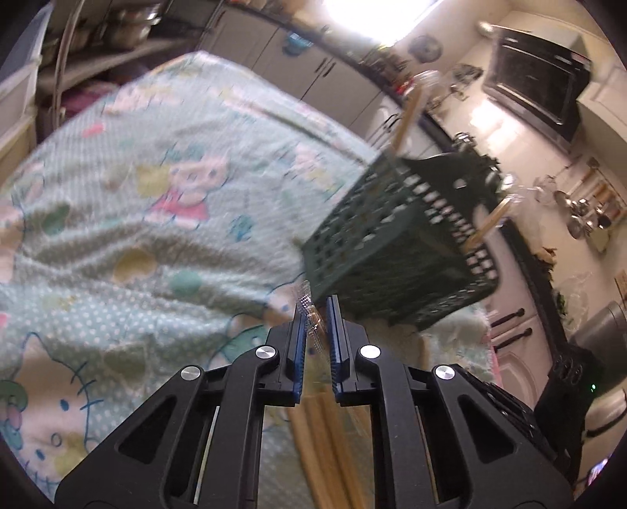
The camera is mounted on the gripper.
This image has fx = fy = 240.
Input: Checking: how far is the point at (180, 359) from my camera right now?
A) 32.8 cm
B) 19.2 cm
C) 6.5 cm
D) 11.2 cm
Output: D
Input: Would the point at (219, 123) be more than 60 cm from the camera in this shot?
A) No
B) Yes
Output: A
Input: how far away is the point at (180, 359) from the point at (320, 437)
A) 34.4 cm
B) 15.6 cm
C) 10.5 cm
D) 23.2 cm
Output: C
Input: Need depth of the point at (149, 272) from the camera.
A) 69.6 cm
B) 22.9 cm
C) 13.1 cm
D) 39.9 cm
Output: C
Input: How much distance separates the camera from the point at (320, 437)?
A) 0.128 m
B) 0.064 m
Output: A
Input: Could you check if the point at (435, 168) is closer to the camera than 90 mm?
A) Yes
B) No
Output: B
